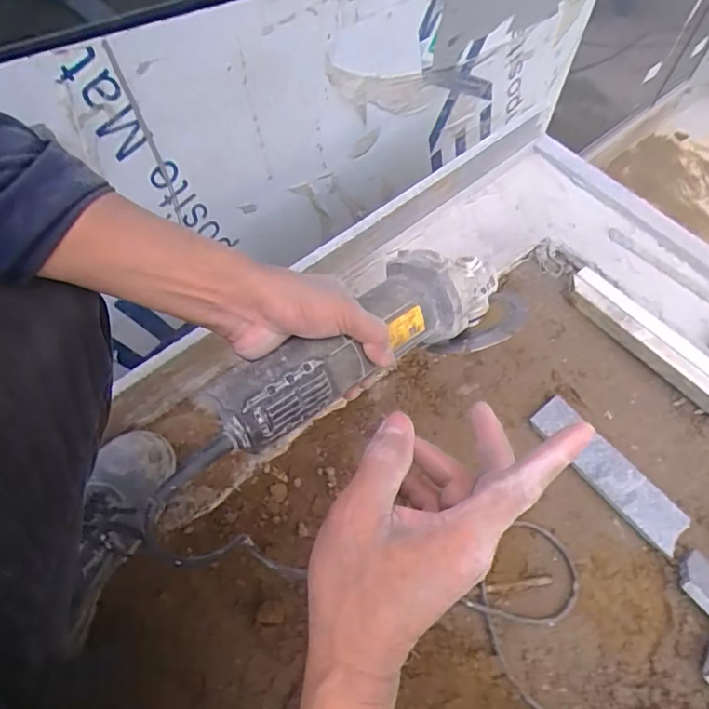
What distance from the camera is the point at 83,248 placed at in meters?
0.321

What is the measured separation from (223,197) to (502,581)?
718mm

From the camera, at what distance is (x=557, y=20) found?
1214 millimetres

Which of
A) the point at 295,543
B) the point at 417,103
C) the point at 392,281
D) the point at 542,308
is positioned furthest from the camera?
the point at 417,103

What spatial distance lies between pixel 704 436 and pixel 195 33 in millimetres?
910

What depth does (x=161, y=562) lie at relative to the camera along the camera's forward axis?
696mm

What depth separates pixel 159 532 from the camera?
0.698 metres

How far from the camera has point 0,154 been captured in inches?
11.83

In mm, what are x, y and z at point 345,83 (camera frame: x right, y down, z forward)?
(-14, -440, 881)

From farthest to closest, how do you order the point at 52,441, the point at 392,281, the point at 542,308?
1. the point at 542,308
2. the point at 392,281
3. the point at 52,441

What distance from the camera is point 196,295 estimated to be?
13.80 inches

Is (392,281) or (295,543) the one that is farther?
(295,543)

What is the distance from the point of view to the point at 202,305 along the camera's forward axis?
0.354m

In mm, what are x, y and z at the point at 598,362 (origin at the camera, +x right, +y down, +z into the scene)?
(399, 13, 888)

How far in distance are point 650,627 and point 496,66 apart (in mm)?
1085

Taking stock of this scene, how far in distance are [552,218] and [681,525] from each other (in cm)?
53.4

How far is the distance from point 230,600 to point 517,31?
1201mm

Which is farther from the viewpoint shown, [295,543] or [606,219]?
[606,219]

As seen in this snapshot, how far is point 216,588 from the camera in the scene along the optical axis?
699 millimetres

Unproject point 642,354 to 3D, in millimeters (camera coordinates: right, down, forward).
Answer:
(464, 1, 876)

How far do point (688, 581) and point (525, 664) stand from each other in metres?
0.247

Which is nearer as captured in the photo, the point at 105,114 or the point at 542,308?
the point at 105,114

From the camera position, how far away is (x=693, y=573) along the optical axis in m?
0.725
